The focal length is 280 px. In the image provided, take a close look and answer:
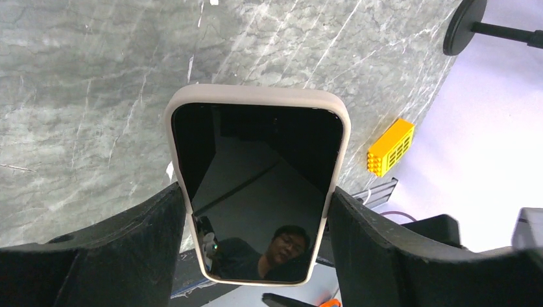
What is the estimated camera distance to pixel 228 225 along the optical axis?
152mm

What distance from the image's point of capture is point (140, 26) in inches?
6.99

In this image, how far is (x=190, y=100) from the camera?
109 millimetres

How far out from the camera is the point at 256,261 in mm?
169

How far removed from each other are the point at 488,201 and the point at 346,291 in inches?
26.02

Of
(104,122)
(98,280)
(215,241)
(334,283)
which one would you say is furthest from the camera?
(334,283)

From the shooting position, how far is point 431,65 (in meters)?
0.516

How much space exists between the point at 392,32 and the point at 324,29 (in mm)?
143

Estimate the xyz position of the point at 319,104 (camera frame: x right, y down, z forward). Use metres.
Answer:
(0.019, -0.019, 0.109)

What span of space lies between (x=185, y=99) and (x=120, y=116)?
4.50 inches

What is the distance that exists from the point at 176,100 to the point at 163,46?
0.105 m

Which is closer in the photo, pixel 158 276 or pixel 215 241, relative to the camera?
pixel 158 276

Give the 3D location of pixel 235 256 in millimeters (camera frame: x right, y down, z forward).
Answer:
(-22, 61, 167)

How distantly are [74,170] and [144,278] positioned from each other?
0.142 metres

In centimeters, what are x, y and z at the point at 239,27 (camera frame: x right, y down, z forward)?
(-2.6, -10.1, 22.3)

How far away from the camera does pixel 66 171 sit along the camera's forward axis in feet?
0.627

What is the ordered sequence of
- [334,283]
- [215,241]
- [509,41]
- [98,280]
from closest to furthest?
[98,280], [215,241], [509,41], [334,283]

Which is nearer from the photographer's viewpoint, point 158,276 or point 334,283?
point 158,276

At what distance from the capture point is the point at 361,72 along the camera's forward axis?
0.374 m

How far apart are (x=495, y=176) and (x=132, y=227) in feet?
2.366

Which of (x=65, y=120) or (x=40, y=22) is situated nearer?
(x=40, y=22)

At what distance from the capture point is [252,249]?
0.163 metres

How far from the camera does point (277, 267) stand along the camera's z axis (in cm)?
17.2
